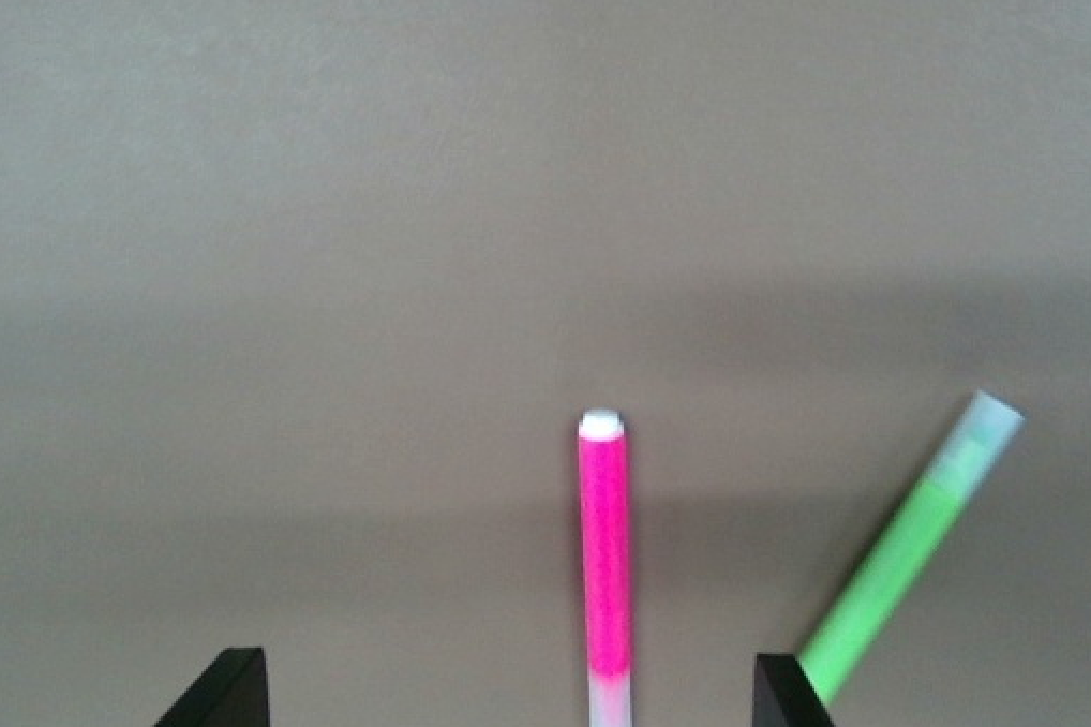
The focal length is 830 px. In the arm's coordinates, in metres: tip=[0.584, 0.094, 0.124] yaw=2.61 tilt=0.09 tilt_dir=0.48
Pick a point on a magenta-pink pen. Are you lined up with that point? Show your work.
Magenta-pink pen: at (601, 427)
Where the gripper would land: (559, 471)
Gap right in the image: about 0.014 m
Gap up in the image: about 0.019 m
Image right, in the arm's axes = (cos(yaw), sin(yaw)) = (cos(2.61), sin(2.61)) = (-0.862, 0.507)
Image up, in the arm's axes = (-sin(yaw), cos(yaw)) = (-0.507, -0.862)
Move = gap right * image right + gap up * image up = 0.014 * (-0.862, 0.507) + 0.019 * (-0.507, -0.862) = (-0.022, -0.009) m
New position = tip + move = (0.584, 0.094) + (-0.022, -0.009) = (0.562, 0.085) m
Distance to move = sqrt((-0.022)^2 + (-0.009)^2) = 0.024 m
Lined up (within 0.02 m)? 0.024 >= 0.02, so no
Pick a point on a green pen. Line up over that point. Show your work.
Green pen: at (987, 423)
Where the gripper would land: (559, 471)
Gap right in the image: about 0.142 m
Gap up in the image: about 0.020 m
Image right, in the arm's axes = (cos(yaw), sin(yaw)) = (cos(2.61), sin(2.61)) = (-0.862, 0.507)
Image up, in the arm's axes = (-sin(yaw), cos(yaw)) = (-0.507, -0.862)
Move = gap right * image right + gap up * image up = 0.142 * (-0.862, 0.507) + 0.020 * (-0.507, -0.862) = (-0.133, 0.055) m
New position = tip + move = (0.584, 0.094) + (-0.133, 0.055) = (0.451, 0.149) m
Distance to move = sqrt((-0.133)^2 + 0.055^2) = 0.144 m
Lined up before the move (within 0.02 m)? 0.144 >= 0.02, so no
